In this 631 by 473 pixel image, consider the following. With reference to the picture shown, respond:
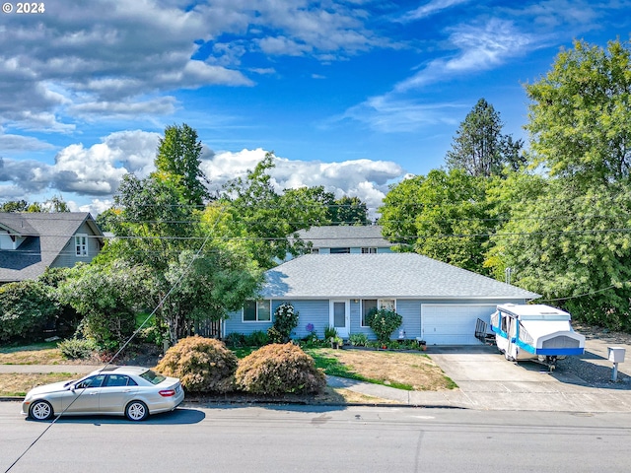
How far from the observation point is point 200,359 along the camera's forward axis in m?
15.2

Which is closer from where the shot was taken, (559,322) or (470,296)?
(559,322)

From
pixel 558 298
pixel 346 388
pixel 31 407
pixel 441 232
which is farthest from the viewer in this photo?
pixel 441 232

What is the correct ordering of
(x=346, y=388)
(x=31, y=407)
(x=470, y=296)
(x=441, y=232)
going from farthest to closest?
(x=441, y=232)
(x=470, y=296)
(x=346, y=388)
(x=31, y=407)

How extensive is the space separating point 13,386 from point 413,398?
13.9m

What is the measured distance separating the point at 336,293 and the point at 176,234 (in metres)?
8.47

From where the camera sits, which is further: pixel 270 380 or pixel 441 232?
pixel 441 232

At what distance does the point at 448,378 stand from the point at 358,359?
13.8 feet

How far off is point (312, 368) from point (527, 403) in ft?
23.5

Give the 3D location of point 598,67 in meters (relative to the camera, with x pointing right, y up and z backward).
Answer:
(16.96, 10.12, -27.83)

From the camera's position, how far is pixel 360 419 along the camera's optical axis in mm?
13477

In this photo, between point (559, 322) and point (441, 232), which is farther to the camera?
point (441, 232)

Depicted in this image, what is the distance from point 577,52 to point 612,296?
14783 mm

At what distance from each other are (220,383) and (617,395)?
1365 centimetres

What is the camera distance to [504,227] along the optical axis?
3391 centimetres

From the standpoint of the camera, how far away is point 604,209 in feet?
84.6

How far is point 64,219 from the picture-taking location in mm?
35062

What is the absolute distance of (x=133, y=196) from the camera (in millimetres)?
19844

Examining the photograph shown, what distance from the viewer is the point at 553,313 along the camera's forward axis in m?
18.8

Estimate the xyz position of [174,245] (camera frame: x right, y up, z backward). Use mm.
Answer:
(-6341, -420, -20844)

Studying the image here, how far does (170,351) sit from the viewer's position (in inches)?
621

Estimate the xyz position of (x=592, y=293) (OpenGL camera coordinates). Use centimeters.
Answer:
(1557, -319, -2619)

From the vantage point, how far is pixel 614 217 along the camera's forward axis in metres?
25.5
